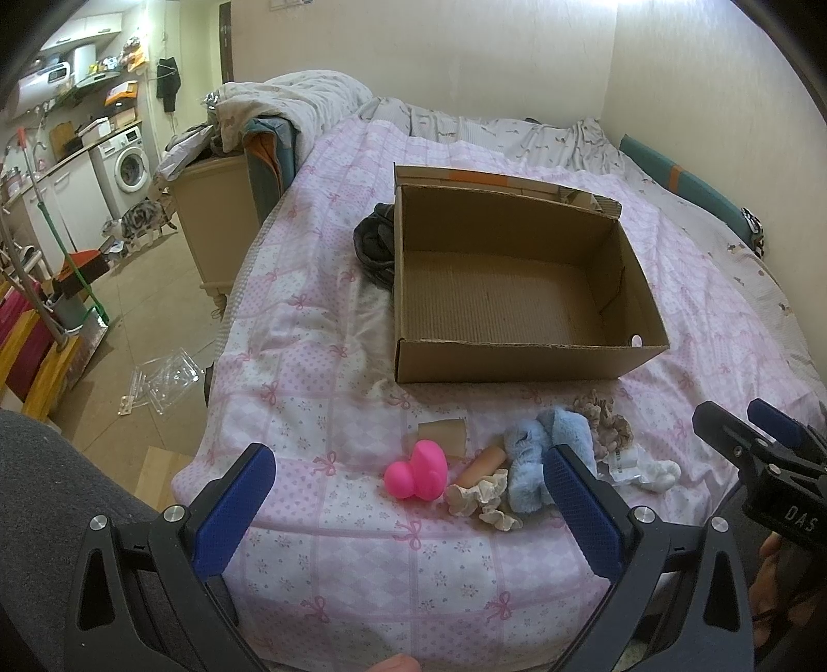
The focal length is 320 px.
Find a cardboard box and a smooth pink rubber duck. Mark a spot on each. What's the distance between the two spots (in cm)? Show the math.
Cardboard box: at (521, 280), depth ≈ 38.8 cm
Smooth pink rubber duck: at (423, 477), depth ≈ 21.6 cm
Offset in the image plane ≈ 22.6 cm
Depth offset = 38.8 - 21.6 = 17.2 cm
Straight-line distance = √(offset in the image plane² + depth offset²) = √(22.6² + 17.2²) = 28.4 cm
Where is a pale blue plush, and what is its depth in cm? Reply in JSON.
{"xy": [555, 425], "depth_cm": 23.3}
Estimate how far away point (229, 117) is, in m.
0.407
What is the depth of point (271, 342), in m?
0.330
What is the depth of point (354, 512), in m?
0.212
